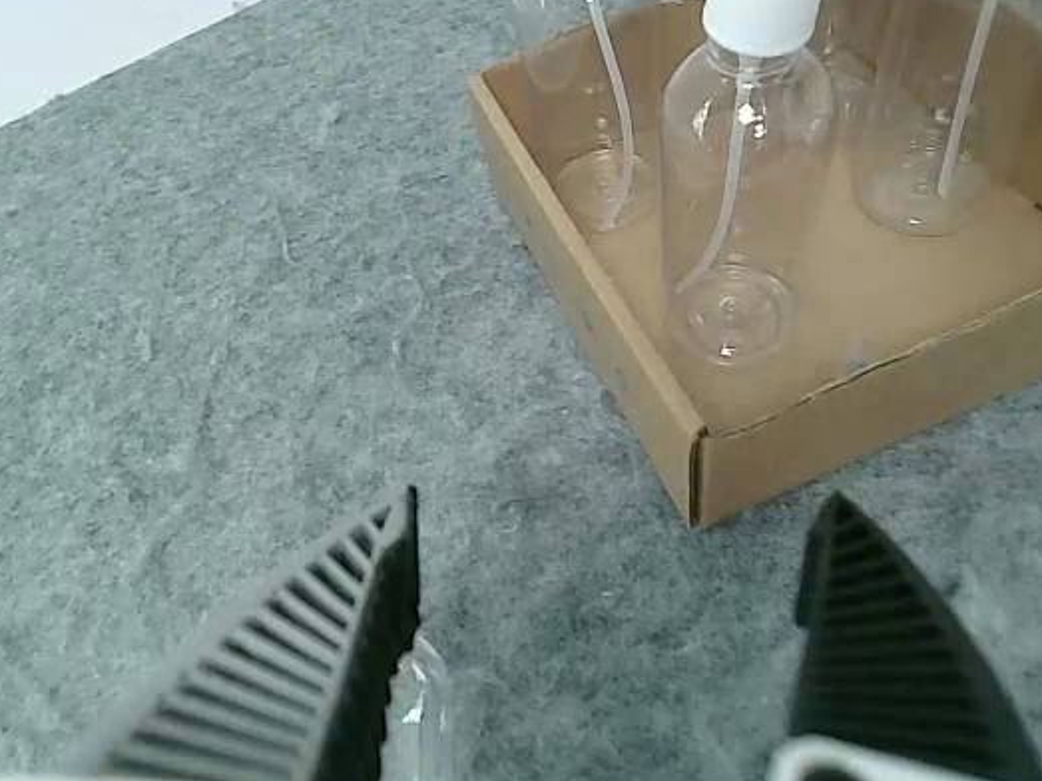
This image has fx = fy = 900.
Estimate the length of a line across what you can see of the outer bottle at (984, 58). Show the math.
True span ≈ 4.7 cm
Edges: (888, 29), (1037, 75)
Span in pixels = √((1037 - 888)² + (75 - 29)²) = 156 px
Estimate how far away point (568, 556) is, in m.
0.265
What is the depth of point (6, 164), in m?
0.419
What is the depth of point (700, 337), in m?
0.304
